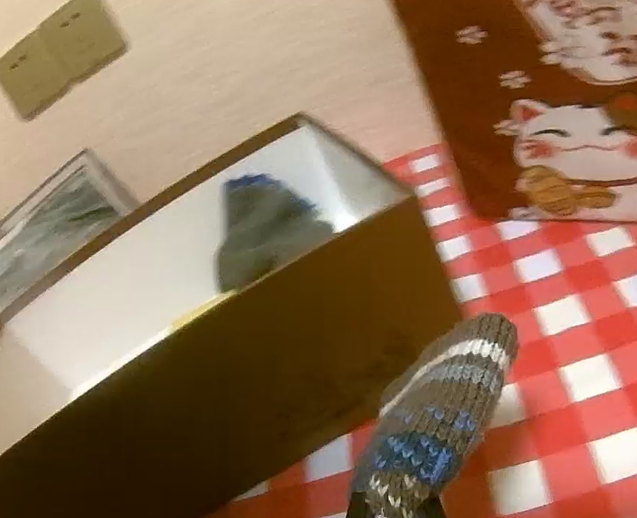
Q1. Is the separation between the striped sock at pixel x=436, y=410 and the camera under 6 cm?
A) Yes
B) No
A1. B

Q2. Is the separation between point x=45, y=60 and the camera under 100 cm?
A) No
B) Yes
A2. B

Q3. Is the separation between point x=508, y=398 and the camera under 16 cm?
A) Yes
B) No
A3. B

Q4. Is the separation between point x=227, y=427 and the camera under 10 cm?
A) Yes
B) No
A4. B

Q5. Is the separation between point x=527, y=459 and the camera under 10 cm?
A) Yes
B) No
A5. B

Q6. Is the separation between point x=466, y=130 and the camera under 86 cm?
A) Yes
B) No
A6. A

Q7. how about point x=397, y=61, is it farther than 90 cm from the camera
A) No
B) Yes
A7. A

